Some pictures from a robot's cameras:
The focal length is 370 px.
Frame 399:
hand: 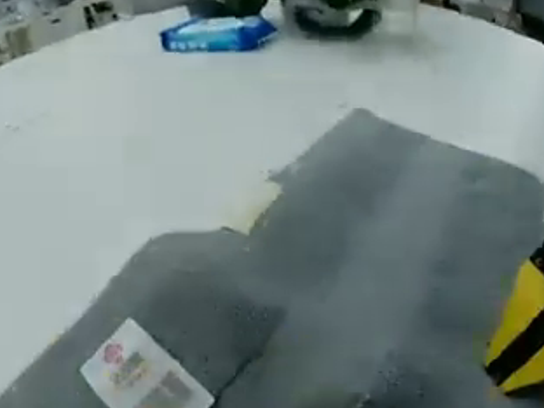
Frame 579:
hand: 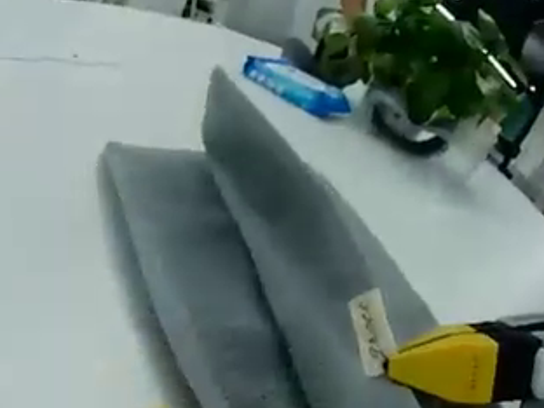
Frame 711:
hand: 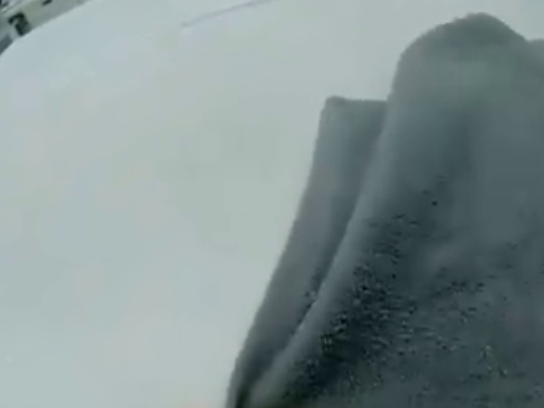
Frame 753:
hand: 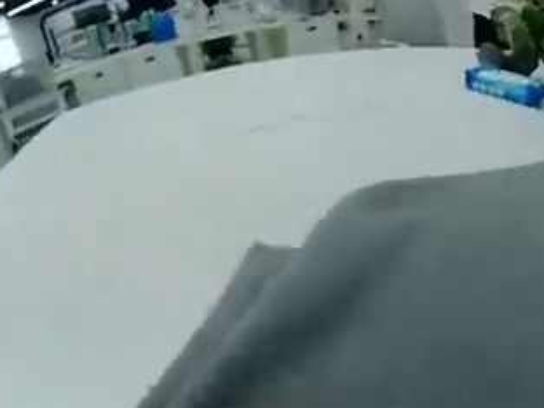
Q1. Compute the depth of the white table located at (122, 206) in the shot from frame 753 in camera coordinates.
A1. 0.38 meters.

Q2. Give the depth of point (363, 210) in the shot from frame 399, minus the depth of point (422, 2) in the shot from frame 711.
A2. -0.14 meters.

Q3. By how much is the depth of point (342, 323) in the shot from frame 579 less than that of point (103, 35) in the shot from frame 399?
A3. 0.61 meters.

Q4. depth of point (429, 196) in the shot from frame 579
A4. 0.50 meters.

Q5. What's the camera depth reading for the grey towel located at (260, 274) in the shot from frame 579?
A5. 0.17 meters.

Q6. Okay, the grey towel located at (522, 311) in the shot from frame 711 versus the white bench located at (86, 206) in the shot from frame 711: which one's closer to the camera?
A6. The grey towel.

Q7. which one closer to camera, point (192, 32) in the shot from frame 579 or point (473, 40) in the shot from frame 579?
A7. Point (473, 40) in the shot from frame 579.

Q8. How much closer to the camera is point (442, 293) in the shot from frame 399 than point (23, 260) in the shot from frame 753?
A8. 0.16 meters.

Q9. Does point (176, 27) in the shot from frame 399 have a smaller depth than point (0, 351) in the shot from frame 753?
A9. No.

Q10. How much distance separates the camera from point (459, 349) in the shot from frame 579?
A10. 0.13 meters.

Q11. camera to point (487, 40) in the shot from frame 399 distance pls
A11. 0.84 meters.

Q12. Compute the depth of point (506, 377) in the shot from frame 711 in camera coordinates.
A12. 0.10 meters.

